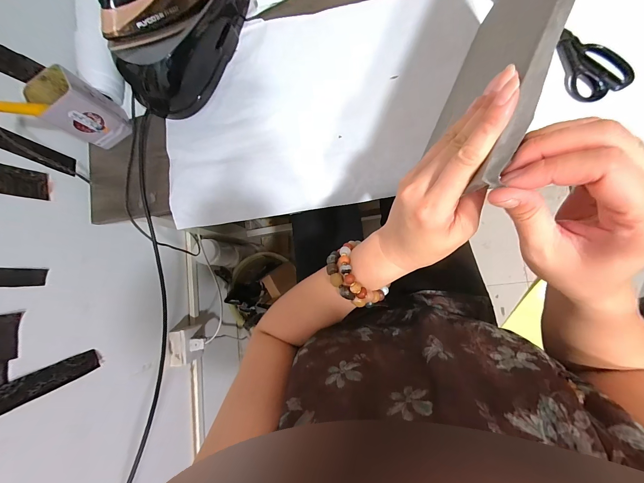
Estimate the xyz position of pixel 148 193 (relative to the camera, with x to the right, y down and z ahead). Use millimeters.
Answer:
(-312, -86, 492)

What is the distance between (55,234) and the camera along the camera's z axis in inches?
19.19

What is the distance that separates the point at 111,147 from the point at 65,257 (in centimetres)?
23.1

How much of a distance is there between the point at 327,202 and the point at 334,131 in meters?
0.118

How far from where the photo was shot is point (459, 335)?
0.282 metres

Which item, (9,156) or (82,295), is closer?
(9,156)

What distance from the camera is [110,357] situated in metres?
0.549

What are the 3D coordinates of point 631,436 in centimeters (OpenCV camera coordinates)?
(21.0, 13.2, 18.5)

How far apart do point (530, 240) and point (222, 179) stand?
1.490ft

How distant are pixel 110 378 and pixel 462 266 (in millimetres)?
725

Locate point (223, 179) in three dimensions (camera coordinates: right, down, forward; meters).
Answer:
(-0.176, -0.111, 0.488)

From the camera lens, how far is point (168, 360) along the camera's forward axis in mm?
699

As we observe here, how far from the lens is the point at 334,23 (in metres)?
0.481

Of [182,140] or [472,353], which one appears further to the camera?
[182,140]

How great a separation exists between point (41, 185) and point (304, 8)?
541 mm

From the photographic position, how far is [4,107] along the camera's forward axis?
34.0cm

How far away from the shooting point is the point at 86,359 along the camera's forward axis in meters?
0.495

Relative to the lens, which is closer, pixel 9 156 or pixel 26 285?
pixel 9 156

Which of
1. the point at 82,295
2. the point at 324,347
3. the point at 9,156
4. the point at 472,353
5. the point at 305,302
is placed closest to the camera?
the point at 472,353

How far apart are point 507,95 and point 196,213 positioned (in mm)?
472

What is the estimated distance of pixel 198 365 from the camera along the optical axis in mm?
794

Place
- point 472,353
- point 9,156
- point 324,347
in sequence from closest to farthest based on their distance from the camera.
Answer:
point 472,353 → point 324,347 → point 9,156

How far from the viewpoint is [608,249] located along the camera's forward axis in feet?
0.500
